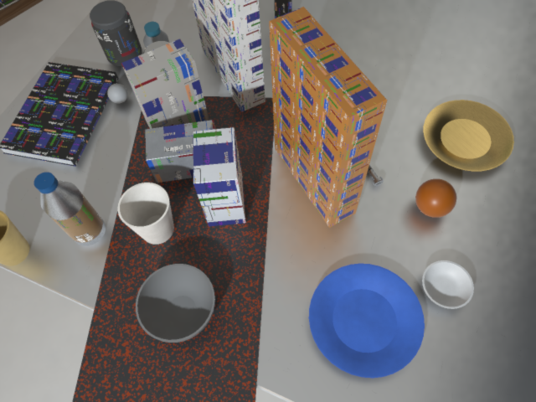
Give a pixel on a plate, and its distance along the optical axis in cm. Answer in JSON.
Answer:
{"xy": [468, 135], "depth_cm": 89.9}

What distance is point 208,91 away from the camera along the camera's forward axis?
98.1 centimetres

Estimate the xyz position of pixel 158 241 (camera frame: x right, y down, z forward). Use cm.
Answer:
(-18.8, 7.0, 80.8)

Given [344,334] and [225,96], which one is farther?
[225,96]

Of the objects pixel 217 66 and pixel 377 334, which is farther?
pixel 217 66

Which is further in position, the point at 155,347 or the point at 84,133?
the point at 84,133

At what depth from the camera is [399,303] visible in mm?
746

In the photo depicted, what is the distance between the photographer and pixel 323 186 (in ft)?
2.45

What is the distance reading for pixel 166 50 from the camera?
811 millimetres

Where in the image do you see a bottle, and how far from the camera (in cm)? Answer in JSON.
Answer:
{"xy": [69, 209], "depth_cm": 72.1}

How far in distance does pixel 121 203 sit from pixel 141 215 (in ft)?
0.22

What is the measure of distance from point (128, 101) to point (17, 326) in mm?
864

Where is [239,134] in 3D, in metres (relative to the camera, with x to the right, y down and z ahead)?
(-0.055, -0.131, 0.924)

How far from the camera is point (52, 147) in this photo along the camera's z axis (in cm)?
90.4

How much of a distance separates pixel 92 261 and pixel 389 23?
0.80 m

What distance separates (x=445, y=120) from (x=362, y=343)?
468mm

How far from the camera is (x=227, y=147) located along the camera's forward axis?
0.73 m

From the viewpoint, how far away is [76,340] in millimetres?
1385

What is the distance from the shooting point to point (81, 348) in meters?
1.37
